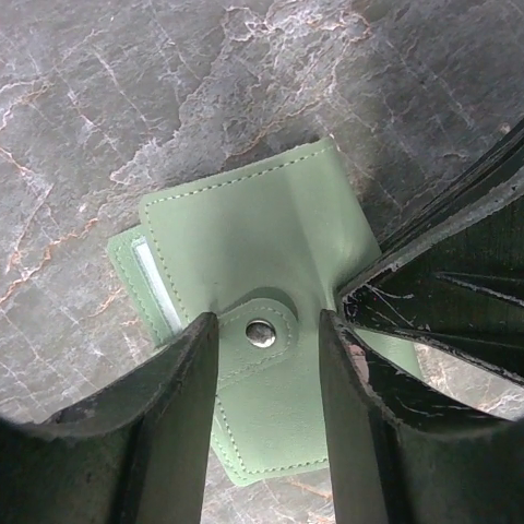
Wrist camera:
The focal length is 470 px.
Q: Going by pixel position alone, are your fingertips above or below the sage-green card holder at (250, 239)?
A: below
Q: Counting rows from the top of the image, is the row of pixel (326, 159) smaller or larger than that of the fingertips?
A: smaller
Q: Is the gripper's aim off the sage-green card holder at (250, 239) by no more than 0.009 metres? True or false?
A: false
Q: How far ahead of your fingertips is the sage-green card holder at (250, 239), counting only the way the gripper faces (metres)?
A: 0.016 metres
